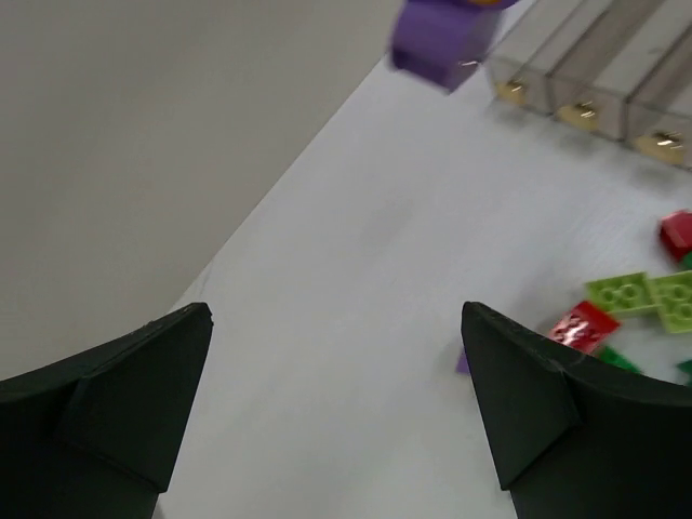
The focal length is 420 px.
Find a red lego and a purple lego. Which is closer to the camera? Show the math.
Red lego: pixel (585, 324), depth ≈ 32.7 cm
Purple lego: pixel (443, 38), depth ≈ 18.3 cm
Depths: 18.3 < 32.7
Closer to the camera: purple lego
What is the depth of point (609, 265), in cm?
37.7
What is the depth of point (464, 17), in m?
0.180
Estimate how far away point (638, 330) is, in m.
0.347
